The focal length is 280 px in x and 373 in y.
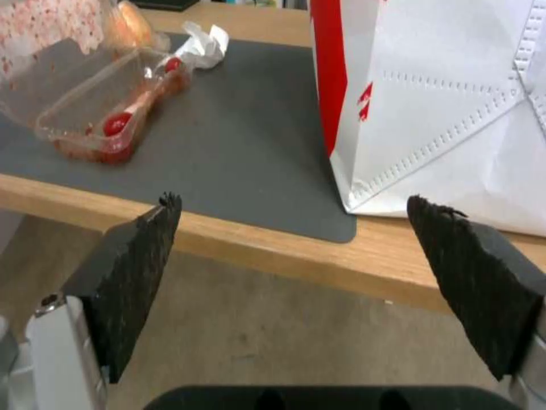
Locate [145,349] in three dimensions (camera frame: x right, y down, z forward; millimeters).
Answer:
(-440, 369, 944)

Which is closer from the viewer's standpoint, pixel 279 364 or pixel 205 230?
pixel 205 230

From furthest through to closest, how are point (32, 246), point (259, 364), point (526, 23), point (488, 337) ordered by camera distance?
point (32, 246) > point (259, 364) > point (526, 23) > point (488, 337)

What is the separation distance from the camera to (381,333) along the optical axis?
40.10 inches

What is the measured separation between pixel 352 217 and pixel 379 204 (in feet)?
0.08

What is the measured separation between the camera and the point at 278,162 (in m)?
0.30

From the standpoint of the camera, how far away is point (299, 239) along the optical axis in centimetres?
23.9

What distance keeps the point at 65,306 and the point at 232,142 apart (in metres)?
0.27

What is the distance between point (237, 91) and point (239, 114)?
0.188 feet

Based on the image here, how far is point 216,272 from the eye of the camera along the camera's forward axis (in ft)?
3.81

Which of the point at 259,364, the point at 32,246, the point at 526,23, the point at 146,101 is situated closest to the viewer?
the point at 526,23

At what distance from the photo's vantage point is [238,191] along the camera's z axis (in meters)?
0.27

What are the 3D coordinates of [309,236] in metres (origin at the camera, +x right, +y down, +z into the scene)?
(0.031, 0.020, 0.240)

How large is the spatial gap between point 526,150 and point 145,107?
1.213 ft

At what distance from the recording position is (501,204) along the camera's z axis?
23.6 cm

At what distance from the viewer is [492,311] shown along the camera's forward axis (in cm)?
8.1

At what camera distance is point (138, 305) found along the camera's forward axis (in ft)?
0.29

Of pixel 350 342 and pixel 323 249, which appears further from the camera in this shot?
pixel 350 342

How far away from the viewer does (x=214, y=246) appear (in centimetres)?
24.8

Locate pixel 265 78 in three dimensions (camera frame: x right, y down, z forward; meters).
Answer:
(-0.013, -0.150, 0.433)

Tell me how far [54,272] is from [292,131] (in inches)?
47.98

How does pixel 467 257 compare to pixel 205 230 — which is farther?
pixel 205 230

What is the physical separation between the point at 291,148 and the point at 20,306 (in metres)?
1.22
